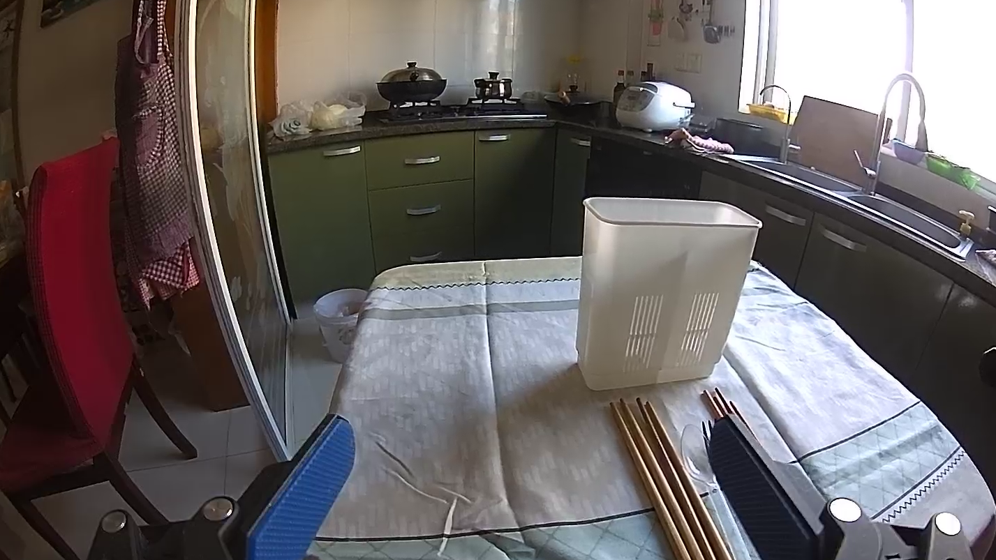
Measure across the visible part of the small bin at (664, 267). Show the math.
Physical span ≈ 16.4 cm
Edges: (663, 382), (673, 199)
Apparent span = √((673 - 663)² + (382 - 199)²) = 183 px
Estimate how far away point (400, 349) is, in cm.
41.7
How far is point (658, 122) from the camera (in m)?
1.56
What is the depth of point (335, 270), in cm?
172.0
